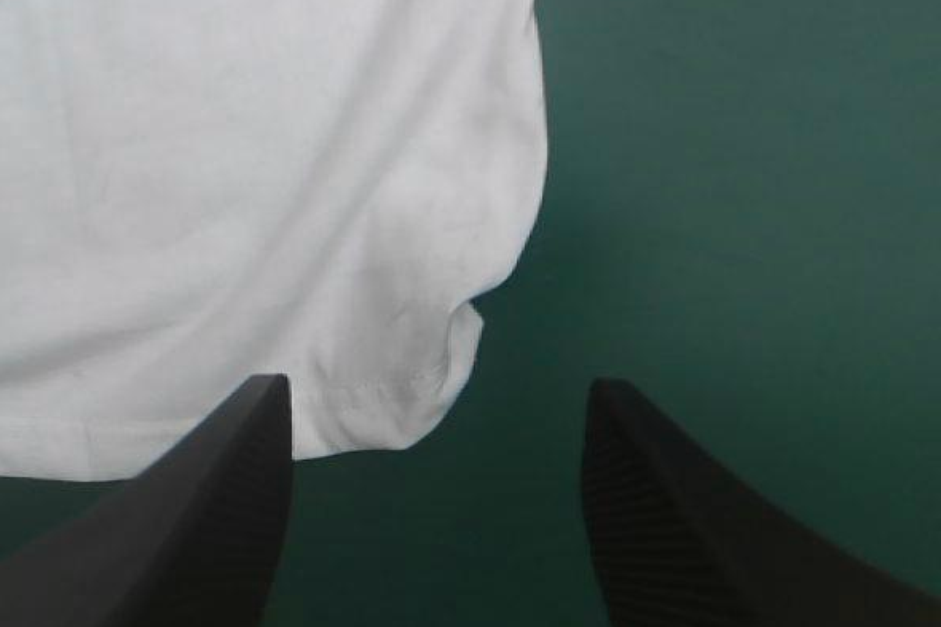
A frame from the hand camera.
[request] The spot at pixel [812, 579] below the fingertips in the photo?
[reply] Yes.
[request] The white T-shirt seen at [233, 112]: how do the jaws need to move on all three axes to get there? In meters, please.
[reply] I can touch the white T-shirt with my fingertips by moving 0.06 meters to the left, 0.02 meters up and 0.12 meters forward.
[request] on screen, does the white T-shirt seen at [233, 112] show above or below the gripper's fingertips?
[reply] The white T-shirt seen at [233, 112] appears above the gripper's fingertips in the shot.
